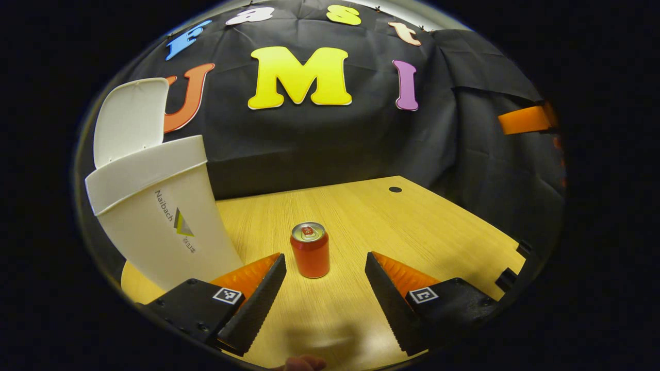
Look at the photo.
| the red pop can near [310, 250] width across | 5.1 centimetres |
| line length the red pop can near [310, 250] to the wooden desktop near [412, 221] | 29.6 centimetres |
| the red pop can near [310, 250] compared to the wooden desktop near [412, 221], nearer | The red pop can |
